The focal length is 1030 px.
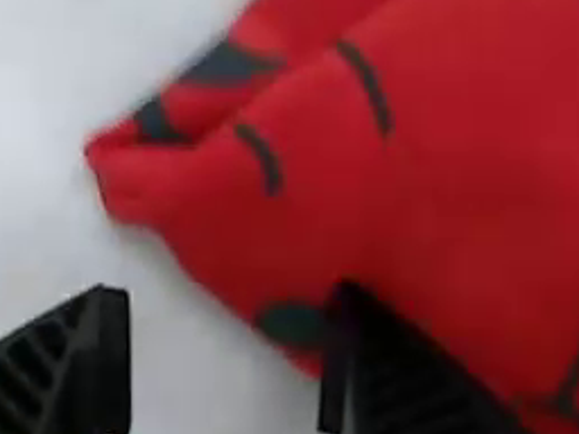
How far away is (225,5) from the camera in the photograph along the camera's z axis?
0.129 meters

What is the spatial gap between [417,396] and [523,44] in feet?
0.140

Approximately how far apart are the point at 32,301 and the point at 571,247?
0.243 feet

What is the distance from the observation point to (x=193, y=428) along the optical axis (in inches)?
6.38

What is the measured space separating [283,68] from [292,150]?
0.44 inches

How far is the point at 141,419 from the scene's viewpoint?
0.160m

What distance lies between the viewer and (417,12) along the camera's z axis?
121mm

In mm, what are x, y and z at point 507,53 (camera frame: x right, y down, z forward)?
(25, -19, 122)

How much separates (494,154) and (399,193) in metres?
0.012

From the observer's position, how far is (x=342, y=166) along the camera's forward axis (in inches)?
5.01

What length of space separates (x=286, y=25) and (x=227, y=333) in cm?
4.9

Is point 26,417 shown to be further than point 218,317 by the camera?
No

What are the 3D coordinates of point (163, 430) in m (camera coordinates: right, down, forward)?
(-0.020, 0.033, 0.162)

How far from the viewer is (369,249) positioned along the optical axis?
0.432 ft

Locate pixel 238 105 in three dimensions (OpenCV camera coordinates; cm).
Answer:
(-0.6, -1.4, 13.1)

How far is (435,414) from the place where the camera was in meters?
0.105

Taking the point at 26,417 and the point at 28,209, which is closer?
the point at 26,417

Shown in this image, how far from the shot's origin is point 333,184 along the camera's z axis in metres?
0.128

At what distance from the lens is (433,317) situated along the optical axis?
0.135 m

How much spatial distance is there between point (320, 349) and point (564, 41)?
0.167 ft
